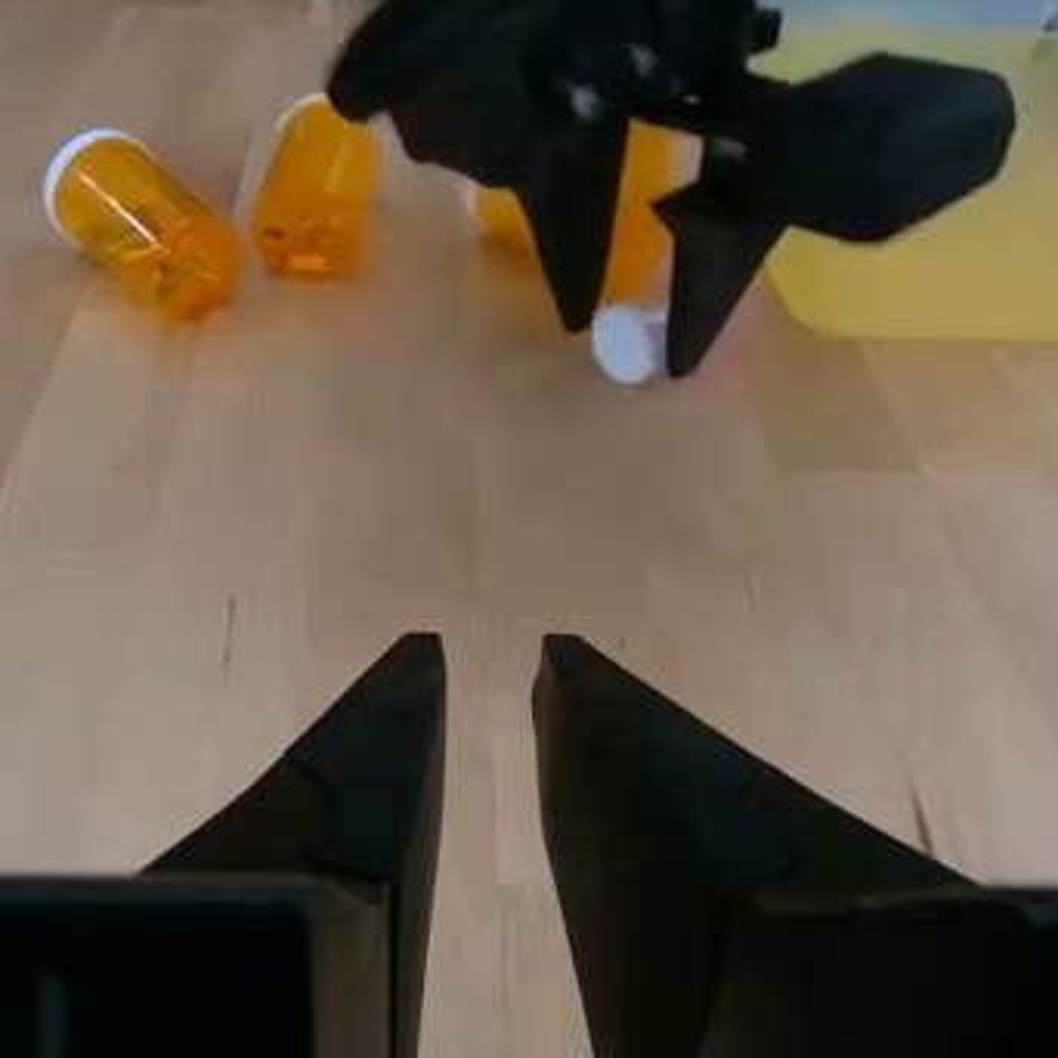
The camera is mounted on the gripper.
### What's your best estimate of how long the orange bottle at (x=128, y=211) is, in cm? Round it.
Approx. 8 centimetres

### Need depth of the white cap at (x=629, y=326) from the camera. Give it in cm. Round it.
Approx. 33 centimetres

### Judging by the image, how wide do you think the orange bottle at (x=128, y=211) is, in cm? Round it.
Approx. 4 centimetres

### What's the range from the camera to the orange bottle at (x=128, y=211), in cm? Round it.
Approx. 35 centimetres

